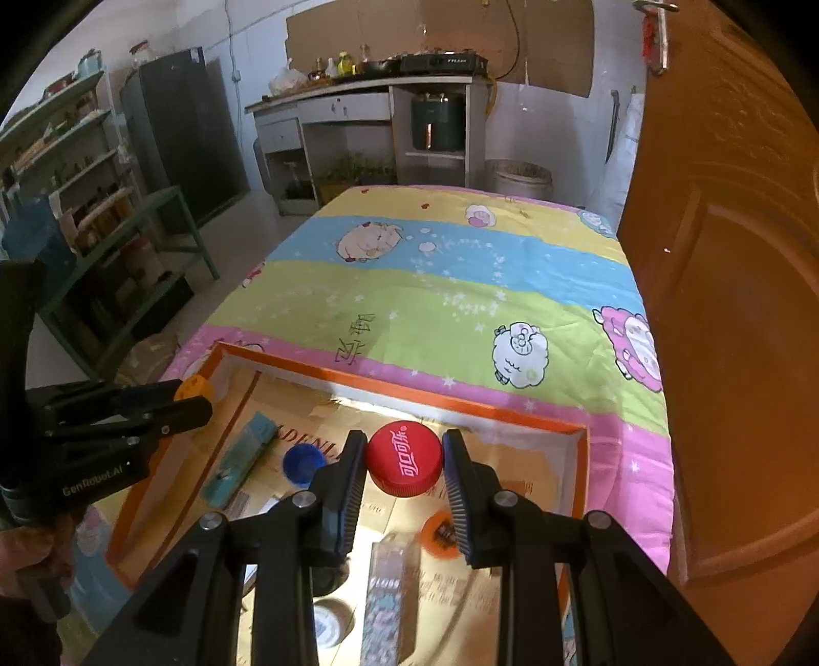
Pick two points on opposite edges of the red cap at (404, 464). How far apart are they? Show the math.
Real size ≈ 3.0 cm
Edges: (404, 420), (404, 497)
Apparent size = 497 - 420 = 77 px
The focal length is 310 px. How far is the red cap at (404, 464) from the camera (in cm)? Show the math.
Depth = focal length × real size / apparent size = 310 × 3.0 / 77 = 12.1 cm
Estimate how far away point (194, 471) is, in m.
0.20
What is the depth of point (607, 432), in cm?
19.9
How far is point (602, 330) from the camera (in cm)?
26.4
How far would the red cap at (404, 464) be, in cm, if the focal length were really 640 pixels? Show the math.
Depth = focal length × real size / apparent size = 640 × 3.0 / 77 = 24.9 cm
